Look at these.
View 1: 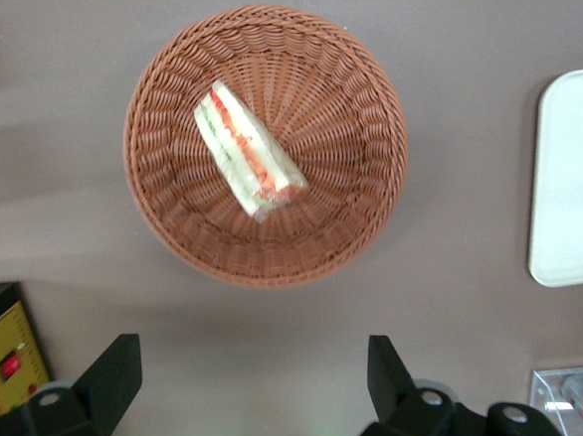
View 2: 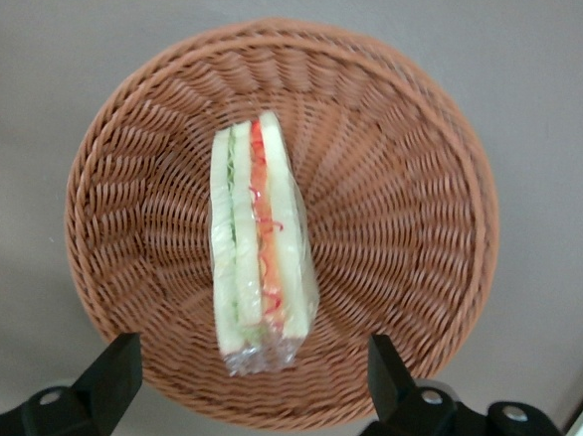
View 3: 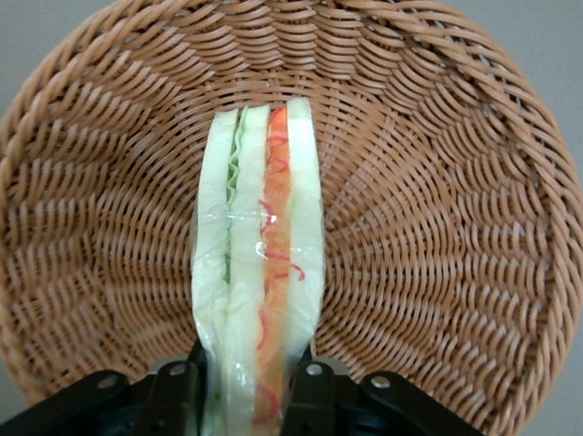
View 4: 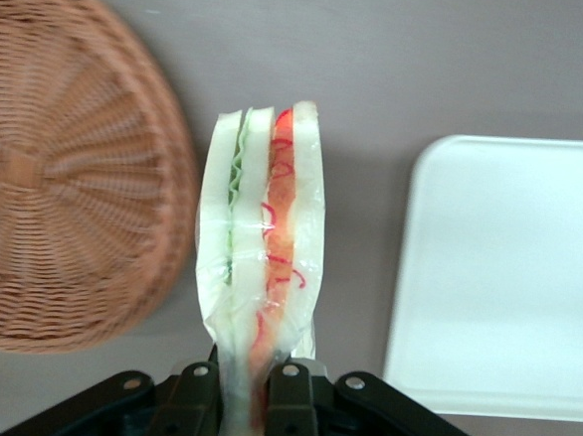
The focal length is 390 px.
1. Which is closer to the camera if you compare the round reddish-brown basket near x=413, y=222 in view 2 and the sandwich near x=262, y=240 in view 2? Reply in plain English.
Between the round reddish-brown basket near x=413, y=222 in view 2 and the sandwich near x=262, y=240 in view 2, the lens is nearest to the sandwich.
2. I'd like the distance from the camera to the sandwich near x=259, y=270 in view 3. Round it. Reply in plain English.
The distance from the camera to the sandwich near x=259, y=270 in view 3 is 0.14m.
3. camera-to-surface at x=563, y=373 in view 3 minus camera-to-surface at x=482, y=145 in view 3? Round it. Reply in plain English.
The depth of the surface at x=563, y=373 in view 3 exceeds that of the surface at x=482, y=145 in view 3 by 0.07m.
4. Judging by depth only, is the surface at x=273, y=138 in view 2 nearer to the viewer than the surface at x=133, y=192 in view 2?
Yes.
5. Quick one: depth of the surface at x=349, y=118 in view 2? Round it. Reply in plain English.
Seen from the camera, the surface at x=349, y=118 in view 2 lies at a depth of 0.28m.
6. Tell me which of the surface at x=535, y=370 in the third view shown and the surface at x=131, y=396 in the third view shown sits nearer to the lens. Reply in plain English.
When the surface at x=535, y=370 in the third view shown and the surface at x=131, y=396 in the third view shown are compared by distance to the camera, the closer is the surface at x=131, y=396 in the third view shown.
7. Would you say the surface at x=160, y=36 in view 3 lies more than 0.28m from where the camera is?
No.
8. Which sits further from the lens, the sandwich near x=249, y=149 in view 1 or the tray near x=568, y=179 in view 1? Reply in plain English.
Checking the tray near x=568, y=179 in view 1 against the sandwich near x=249, y=149 in view 1, the farther from the camera turns out to be the tray.
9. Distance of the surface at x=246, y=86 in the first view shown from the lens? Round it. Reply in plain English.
The distance from the camera to the surface at x=246, y=86 in the first view shown comes out to 0.41m.
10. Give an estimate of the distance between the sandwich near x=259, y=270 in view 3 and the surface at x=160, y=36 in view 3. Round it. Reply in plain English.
The vector from the sandwich near x=259, y=270 in view 3 to the surface at x=160, y=36 in view 3 has a length of 0.12m.
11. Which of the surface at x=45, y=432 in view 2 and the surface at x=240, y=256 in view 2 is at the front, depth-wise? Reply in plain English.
Between the surface at x=45, y=432 in view 2 and the surface at x=240, y=256 in view 2, the one more in the foreground is the surface at x=45, y=432 in view 2.
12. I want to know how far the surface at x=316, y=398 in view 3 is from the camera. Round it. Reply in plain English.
The surface at x=316, y=398 in view 3 is at a depth of 0.10m.
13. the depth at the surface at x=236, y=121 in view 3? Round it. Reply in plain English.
The range from the camera to the surface at x=236, y=121 in view 3 is 0.17m.
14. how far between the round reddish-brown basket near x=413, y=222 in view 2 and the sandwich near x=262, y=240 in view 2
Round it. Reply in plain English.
The actual distance between the round reddish-brown basket near x=413, y=222 in view 2 and the sandwich near x=262, y=240 in view 2 is close to 0.14m.
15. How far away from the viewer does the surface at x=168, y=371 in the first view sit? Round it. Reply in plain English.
The range from the camera to the surface at x=168, y=371 in the first view is 0.56m.
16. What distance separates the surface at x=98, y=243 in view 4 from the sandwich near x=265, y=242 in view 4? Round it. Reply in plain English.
The distance separating the surface at x=98, y=243 in view 4 and the sandwich near x=265, y=242 in view 4 is roughly 0.25m.
